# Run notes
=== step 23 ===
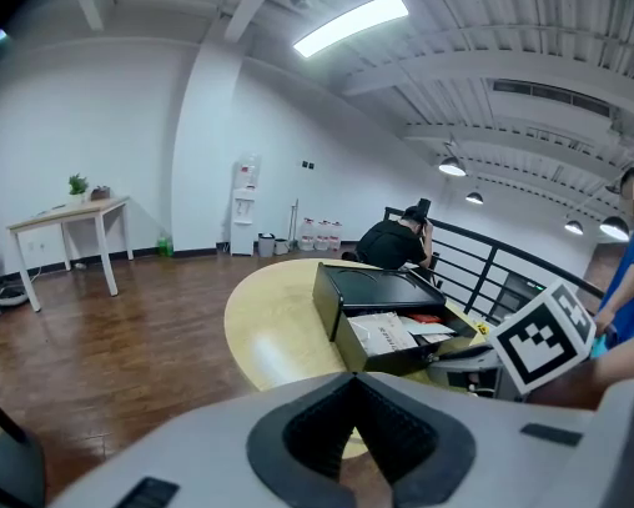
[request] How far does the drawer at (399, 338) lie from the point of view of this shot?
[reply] 0.23m.
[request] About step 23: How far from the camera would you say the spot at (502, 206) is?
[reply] 3.68m.
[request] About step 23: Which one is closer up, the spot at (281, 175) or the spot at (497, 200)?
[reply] The spot at (281, 175).
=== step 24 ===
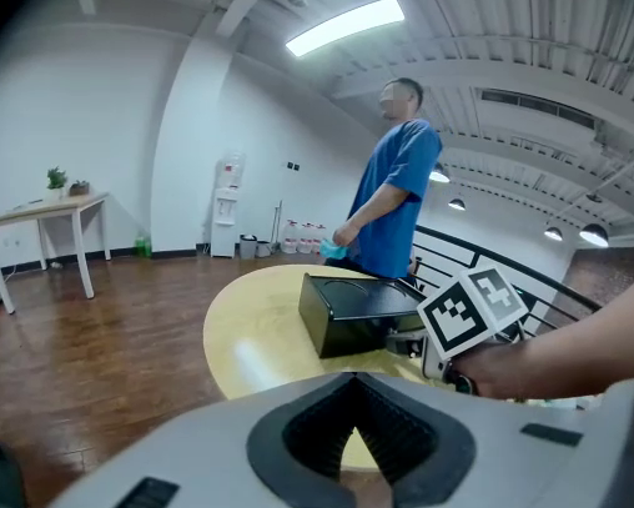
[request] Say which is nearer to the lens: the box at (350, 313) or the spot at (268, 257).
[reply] The box at (350, 313).
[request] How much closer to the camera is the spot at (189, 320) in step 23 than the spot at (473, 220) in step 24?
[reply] 3.11m.
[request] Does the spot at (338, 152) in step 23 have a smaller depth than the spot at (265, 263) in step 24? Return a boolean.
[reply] False
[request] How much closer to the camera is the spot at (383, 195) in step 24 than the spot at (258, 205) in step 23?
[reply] 2.04m.
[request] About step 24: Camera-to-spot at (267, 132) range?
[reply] 2.45m.
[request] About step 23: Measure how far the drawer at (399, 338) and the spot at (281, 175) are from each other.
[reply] 2.88m.
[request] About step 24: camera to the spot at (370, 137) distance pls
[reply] 3.47m.
